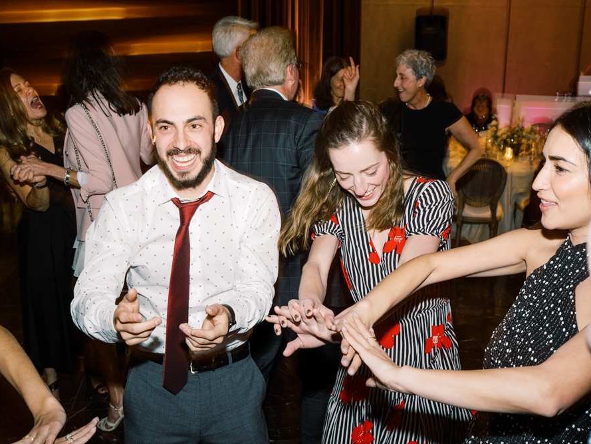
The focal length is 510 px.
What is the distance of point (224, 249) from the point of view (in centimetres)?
155

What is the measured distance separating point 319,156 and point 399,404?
35.7 inches

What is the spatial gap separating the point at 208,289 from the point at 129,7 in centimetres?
709

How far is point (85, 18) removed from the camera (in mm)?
7405

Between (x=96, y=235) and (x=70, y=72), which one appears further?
(x=70, y=72)

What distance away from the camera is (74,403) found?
2.89m

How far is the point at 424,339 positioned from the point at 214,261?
0.78 m

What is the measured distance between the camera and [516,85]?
28.4 ft

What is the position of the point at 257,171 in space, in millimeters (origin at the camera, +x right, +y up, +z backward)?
(-181, 242, -2426)

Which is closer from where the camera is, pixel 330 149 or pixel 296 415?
pixel 330 149

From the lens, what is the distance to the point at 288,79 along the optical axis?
2.51 meters

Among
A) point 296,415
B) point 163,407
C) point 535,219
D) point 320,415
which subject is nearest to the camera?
point 163,407

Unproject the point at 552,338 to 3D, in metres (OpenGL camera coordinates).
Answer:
(0.61, -0.28, -1.20)

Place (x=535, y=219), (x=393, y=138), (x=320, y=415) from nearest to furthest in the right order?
(x=393, y=138) → (x=320, y=415) → (x=535, y=219)

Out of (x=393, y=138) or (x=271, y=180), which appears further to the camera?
(x=271, y=180)

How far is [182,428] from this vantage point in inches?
58.4

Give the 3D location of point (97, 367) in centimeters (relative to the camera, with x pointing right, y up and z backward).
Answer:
(-117, -86, -299)

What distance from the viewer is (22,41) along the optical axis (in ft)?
24.6

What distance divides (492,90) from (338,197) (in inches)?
305

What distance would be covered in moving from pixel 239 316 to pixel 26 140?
1823 millimetres

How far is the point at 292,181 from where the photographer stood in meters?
2.44

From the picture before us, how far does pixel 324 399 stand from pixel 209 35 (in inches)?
251

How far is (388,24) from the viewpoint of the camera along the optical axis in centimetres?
808
